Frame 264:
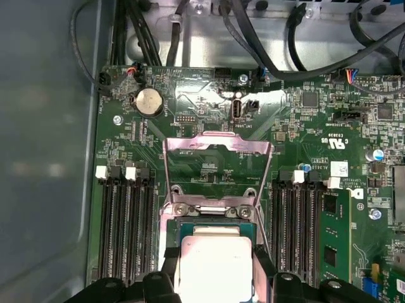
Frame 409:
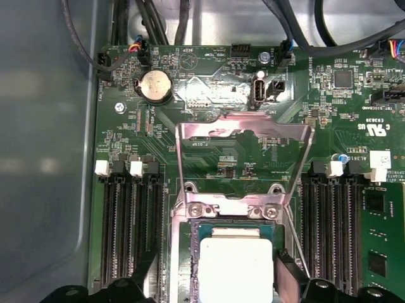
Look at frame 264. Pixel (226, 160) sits 18.8cm from the camera.
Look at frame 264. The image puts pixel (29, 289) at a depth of 12.6cm.
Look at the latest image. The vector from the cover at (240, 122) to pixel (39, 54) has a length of 9.6cm.
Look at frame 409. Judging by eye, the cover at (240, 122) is 10.7cm from the camera.
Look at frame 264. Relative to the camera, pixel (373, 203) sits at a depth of 18.5cm.
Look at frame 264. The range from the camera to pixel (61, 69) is 14.6cm.
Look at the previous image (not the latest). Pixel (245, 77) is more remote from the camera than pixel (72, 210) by 2.7cm.
